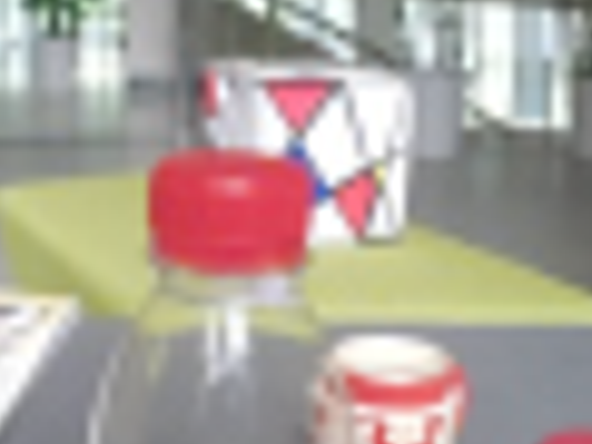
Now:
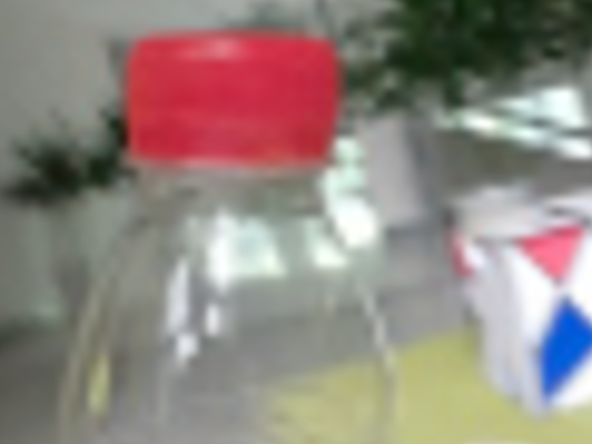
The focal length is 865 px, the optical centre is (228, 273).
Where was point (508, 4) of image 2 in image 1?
out of view
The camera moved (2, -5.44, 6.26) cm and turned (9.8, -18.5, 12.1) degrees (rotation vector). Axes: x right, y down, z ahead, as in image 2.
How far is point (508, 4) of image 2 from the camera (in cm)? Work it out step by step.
Same point in image 1: out of view, so can't triangulate
Depth: about 345.0 cm
